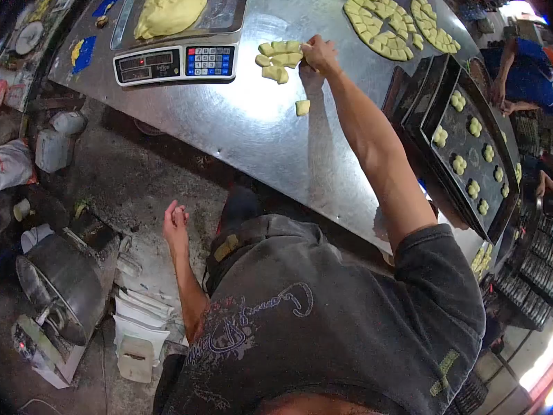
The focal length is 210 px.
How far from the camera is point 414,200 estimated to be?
22.7 cm

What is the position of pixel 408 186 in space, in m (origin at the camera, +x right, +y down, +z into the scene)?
(0.174, -0.029, 0.240)

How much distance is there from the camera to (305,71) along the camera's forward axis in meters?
0.483

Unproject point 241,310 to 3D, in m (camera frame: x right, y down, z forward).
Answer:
(-0.044, 0.127, 0.239)

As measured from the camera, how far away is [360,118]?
1.027 ft

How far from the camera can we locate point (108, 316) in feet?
3.425

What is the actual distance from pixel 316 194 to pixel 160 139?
1236 mm

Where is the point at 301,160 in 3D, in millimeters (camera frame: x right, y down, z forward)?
(70, -128, 572)

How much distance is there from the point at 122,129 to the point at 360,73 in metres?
1.604

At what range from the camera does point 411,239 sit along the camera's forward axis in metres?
0.206

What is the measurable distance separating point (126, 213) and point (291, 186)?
4.709ft

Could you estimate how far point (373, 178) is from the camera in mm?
288

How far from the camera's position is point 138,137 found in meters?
1.255

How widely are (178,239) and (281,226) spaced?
25.5cm

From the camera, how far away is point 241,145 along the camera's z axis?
0.534m

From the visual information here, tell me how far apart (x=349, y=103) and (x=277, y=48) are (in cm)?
28.7

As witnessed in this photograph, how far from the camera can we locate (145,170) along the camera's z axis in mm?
1322
